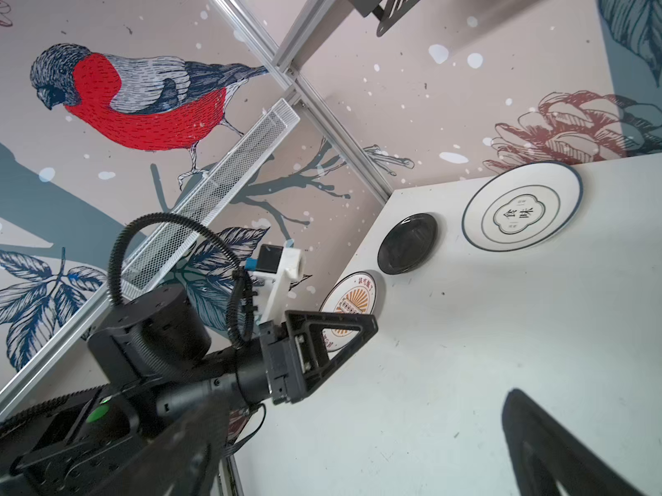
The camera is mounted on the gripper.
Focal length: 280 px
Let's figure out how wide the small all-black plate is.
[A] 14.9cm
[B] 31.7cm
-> A
